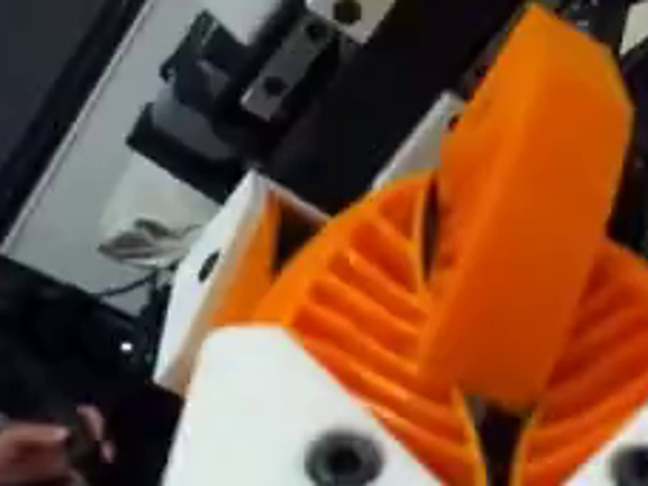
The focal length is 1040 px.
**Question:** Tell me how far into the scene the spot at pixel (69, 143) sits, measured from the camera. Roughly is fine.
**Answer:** 1.9 m

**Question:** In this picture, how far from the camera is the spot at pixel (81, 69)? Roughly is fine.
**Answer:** 2.0 m

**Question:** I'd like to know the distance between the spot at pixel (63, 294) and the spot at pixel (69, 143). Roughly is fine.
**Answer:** 0.7 m

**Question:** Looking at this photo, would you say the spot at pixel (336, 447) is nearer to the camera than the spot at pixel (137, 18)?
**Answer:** yes

